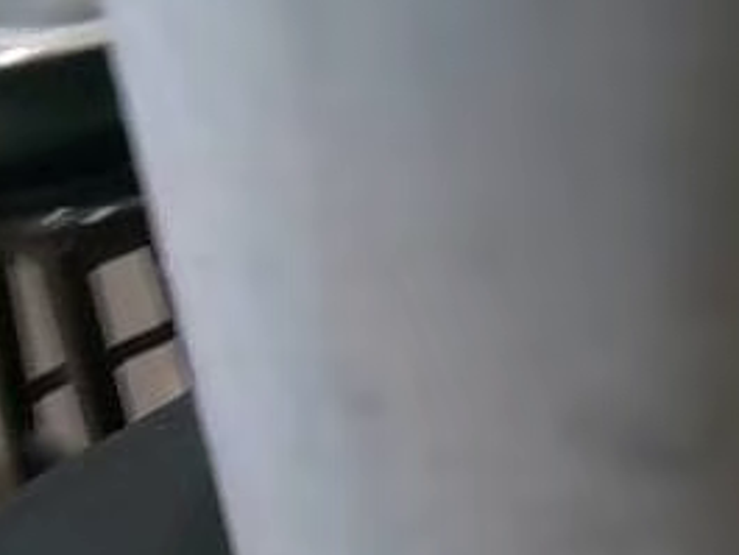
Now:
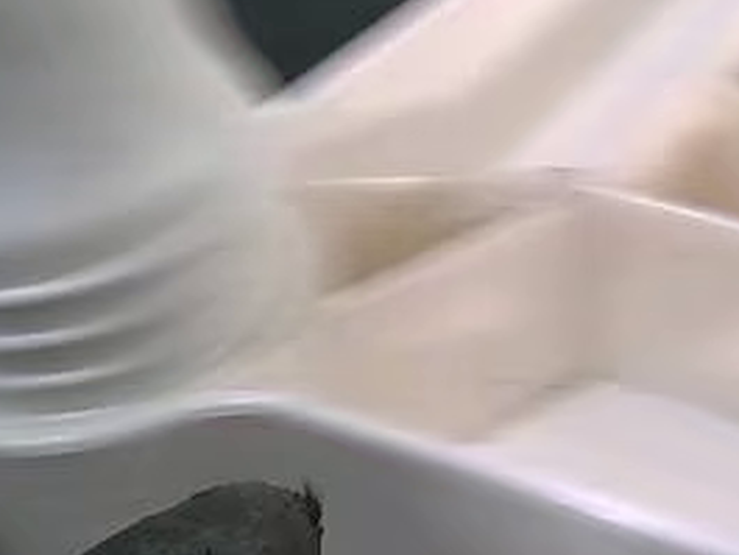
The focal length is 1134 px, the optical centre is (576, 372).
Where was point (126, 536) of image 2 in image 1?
on the gripper
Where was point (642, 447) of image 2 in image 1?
out of view
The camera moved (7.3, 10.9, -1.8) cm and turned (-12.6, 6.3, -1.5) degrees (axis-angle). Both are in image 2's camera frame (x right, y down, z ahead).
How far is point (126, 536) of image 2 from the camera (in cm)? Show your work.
Match in image 1: it moves with the camera, so can't triangulate
Estimated depth: about 7.9 cm
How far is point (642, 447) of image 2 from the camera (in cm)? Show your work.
Match in image 1: out of view, so can't triangulate
Estimated depth: about 16.3 cm
